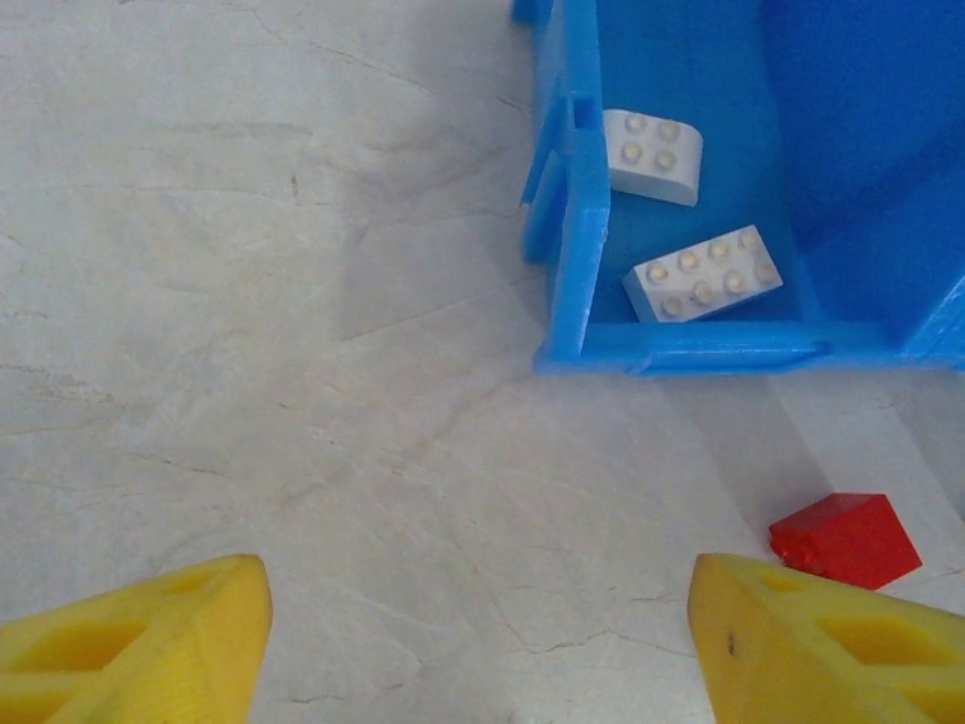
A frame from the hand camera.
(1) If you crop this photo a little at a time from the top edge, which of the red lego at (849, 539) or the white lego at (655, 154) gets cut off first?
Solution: The white lego.
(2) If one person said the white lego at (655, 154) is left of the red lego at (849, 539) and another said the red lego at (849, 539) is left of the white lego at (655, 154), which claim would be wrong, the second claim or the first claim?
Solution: The second claim.
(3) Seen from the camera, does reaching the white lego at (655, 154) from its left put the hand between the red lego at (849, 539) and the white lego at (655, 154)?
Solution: No.
